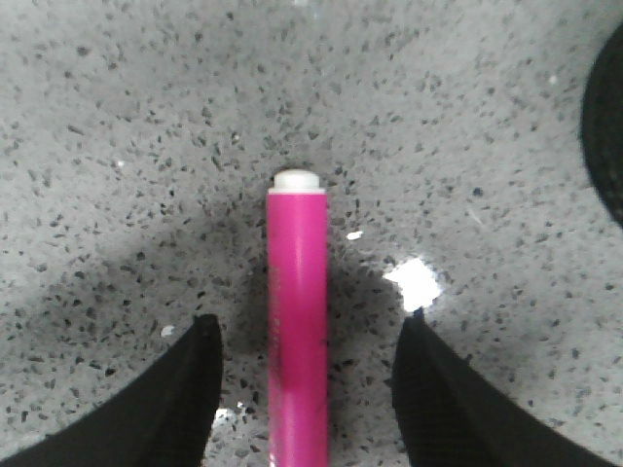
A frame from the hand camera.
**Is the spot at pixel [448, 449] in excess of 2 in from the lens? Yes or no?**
yes

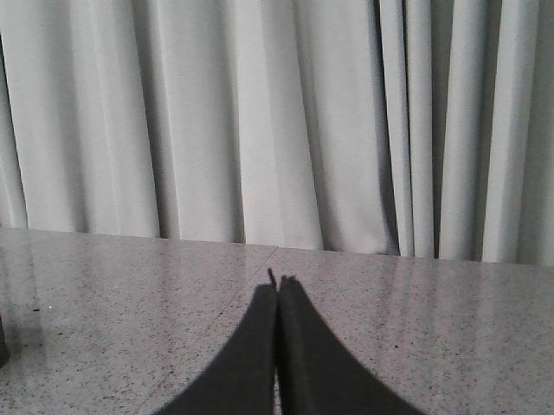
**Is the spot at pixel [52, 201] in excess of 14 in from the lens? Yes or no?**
yes

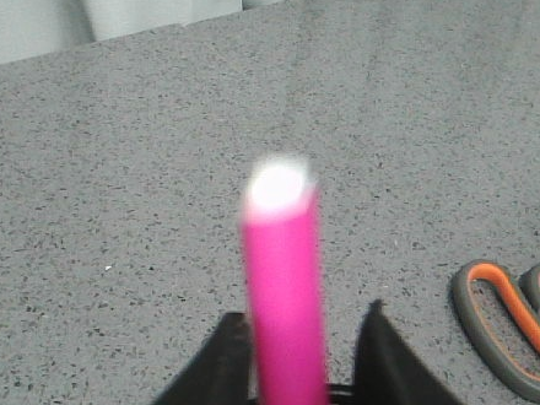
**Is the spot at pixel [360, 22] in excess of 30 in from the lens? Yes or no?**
no

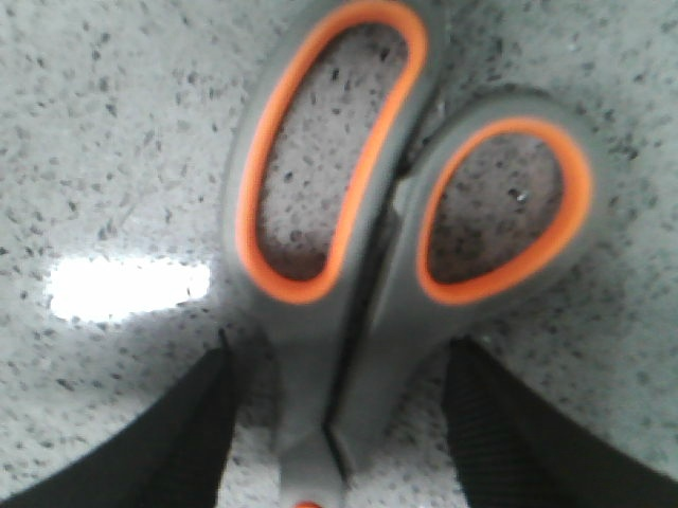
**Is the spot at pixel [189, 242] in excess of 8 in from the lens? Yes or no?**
no

